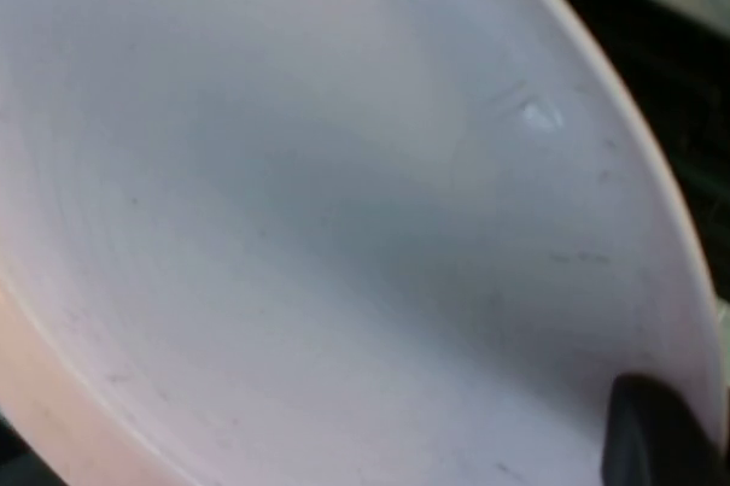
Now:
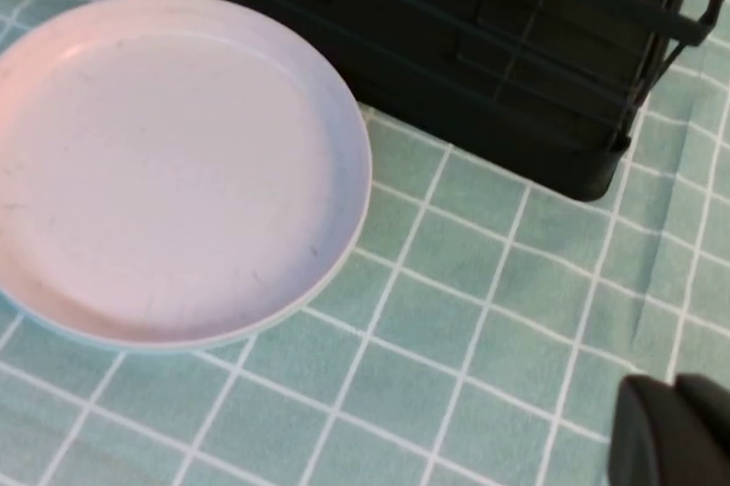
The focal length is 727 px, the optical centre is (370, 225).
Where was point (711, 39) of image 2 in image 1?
out of view
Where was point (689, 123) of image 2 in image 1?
out of view
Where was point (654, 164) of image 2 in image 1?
out of view
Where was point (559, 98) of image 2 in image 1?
out of view
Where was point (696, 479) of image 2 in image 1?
on the gripper
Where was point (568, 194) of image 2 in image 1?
out of view
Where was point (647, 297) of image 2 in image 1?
out of view
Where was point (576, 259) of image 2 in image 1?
out of view
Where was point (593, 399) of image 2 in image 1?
out of view
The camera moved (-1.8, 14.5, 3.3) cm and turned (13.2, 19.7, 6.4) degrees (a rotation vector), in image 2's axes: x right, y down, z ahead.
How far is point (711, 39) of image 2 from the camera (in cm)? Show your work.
In image 1: out of view, so can't triangulate
Depth ≈ 49.8 cm
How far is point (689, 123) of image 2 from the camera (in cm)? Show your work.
In image 1: out of view, so can't triangulate
Depth ≈ 45.8 cm
